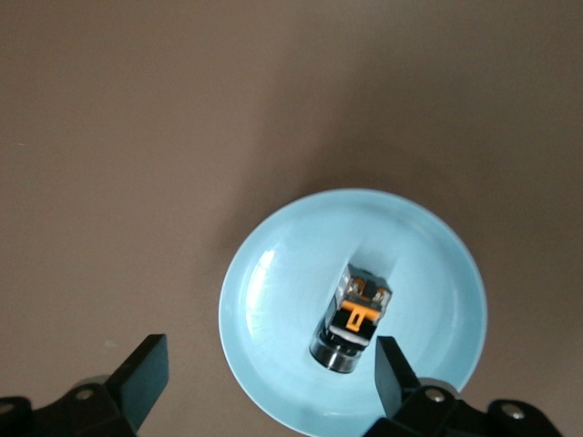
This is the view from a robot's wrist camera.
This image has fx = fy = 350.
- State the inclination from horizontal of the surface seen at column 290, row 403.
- 32 deg
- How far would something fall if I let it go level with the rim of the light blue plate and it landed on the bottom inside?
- 1.4 cm
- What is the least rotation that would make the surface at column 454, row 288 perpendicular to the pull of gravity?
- 24 deg
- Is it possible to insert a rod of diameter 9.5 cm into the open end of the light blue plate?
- Yes
